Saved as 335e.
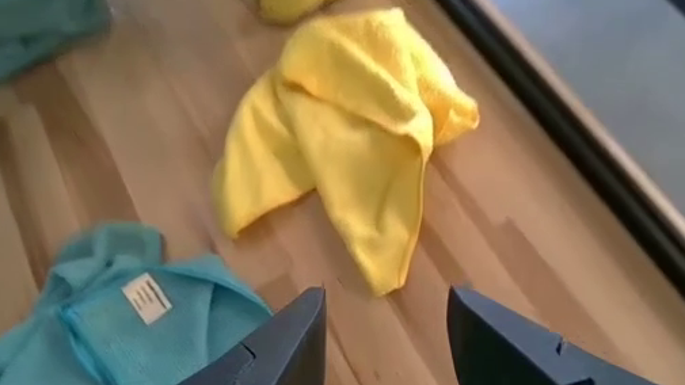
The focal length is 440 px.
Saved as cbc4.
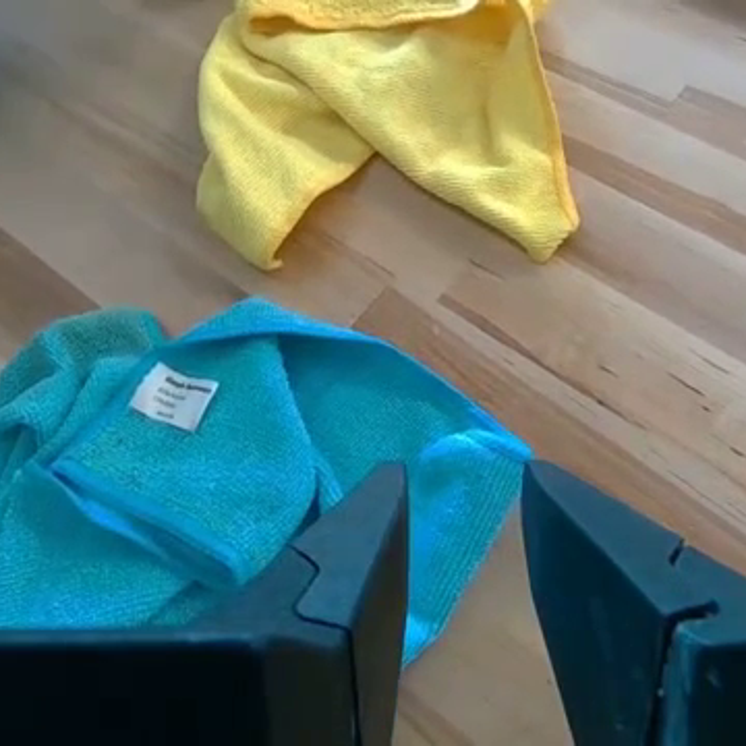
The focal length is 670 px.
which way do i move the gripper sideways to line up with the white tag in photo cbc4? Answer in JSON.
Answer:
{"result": "left"}
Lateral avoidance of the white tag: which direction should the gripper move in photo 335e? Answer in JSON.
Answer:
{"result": "right"}
